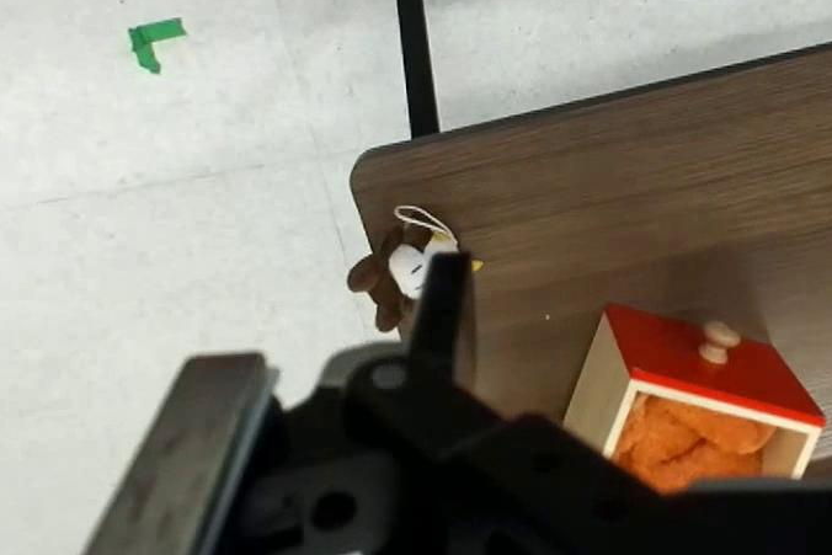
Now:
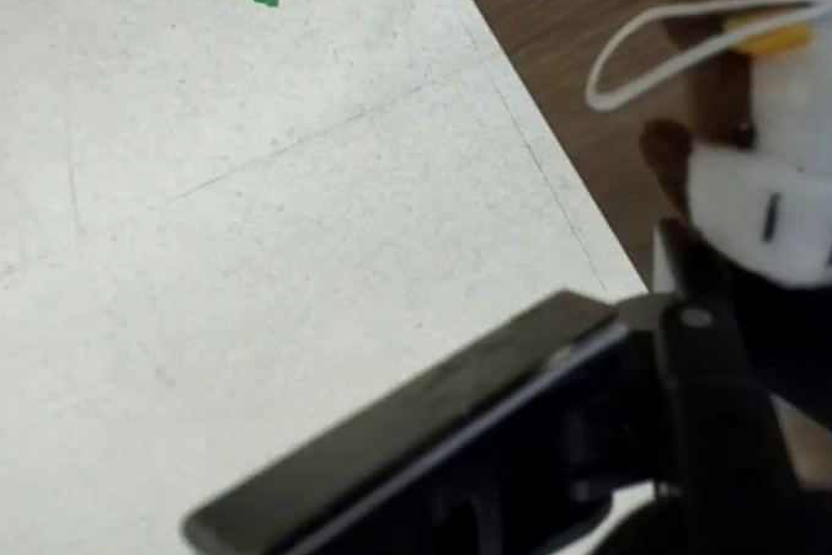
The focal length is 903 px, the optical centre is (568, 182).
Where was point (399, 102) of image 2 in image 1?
[242, 172]
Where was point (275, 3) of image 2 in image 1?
[157, 71]
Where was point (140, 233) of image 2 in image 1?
out of view
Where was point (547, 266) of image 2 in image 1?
[328, 330]
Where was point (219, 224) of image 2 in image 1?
[48, 237]
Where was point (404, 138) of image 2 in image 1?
[238, 201]
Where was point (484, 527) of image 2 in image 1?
on the gripper
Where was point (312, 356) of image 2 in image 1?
[100, 368]
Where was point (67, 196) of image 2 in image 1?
out of view
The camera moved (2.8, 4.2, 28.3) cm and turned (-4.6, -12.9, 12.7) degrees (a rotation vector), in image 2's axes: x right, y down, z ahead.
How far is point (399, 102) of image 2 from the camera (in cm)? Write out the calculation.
Same point in image 1: (242, 172)
Lens distortion: small
With the camera's turn undone = (242, 172) rotated by (4.6, 12.9, -12.7) degrees = (454, 149)
Parallax in x = 454 − 399 = 55 px
Pixels from centre = 454 − 568 = -114 px
Depth = (focal length × move right − pixels from centre × move ahead) / parallax = (903 × 2.8 − (-114) × 28.3) / 55 = (2528.4 − (-3226.2)) / 55 = 5754.6 / 55 = 104.6 cm
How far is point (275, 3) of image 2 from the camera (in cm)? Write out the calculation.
Same point in image 1: (157, 71)
Lens distortion: small
With the camera's turn undone = (157, 71) rotated by (4.6, 12.9, -12.7) degrees = (359, 74)
Parallax in x = 359 − 275 = 84 px
Pixels from centre = 359 − 568 = -209 px
Depth = (focal length × move right − pixels from centre × move ahead) / parallax = (903 × 2.8 − (-209) × 28.3) / 84 = (2528.4 − (-5914.7)) / 84 = 8443.1 / 84 = 100.5 cm
